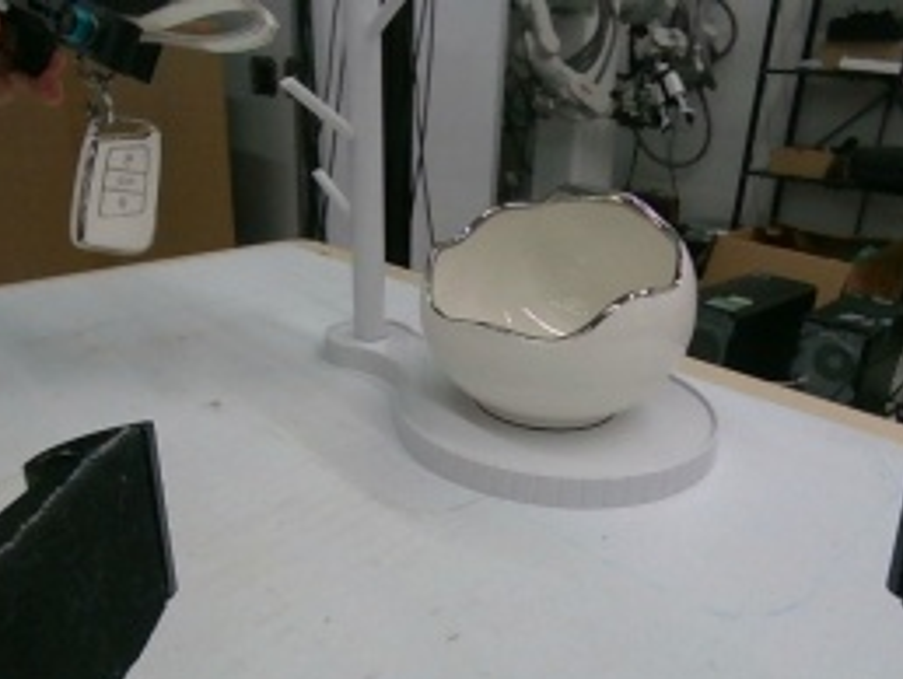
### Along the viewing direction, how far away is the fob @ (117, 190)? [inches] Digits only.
14.0

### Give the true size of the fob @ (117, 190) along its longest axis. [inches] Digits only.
2.4

